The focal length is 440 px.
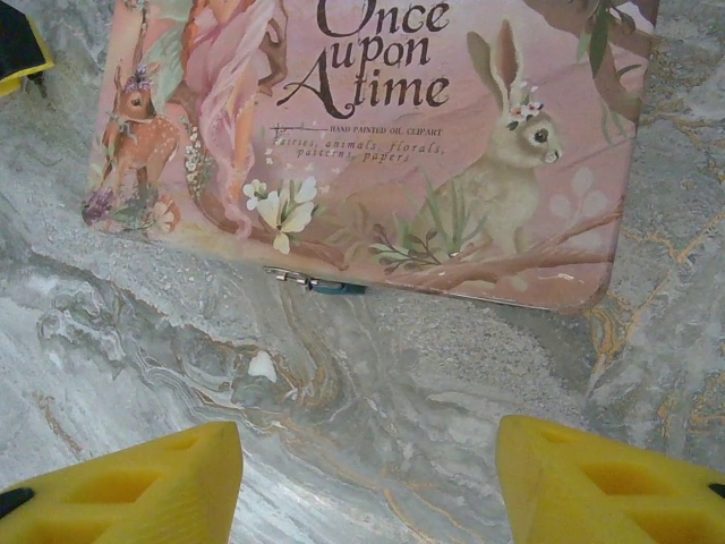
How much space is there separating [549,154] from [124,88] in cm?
20.2

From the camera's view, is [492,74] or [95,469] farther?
[492,74]

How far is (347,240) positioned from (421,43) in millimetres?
79

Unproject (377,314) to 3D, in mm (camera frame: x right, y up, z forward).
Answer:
(8, -24, 256)

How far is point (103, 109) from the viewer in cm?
22.3

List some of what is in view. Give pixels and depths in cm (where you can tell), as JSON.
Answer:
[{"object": "padlock", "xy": [327, 286]}, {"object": "pink box", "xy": [374, 149], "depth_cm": 17.0}]

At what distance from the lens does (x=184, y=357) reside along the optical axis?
308 mm

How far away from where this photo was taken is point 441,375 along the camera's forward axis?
9.50 inches

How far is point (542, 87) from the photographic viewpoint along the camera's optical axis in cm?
14.7

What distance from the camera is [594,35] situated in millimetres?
142

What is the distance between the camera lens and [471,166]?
15.6cm

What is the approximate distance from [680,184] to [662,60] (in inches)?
2.37

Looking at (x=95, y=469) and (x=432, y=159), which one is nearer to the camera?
(x=95, y=469)

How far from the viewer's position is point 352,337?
0.858 feet

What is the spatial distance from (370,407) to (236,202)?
139 millimetres

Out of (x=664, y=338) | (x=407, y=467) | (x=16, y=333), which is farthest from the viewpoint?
(x=16, y=333)

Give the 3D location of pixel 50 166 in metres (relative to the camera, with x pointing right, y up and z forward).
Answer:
(-0.266, 0.090, 0.371)

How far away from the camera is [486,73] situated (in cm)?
15.5
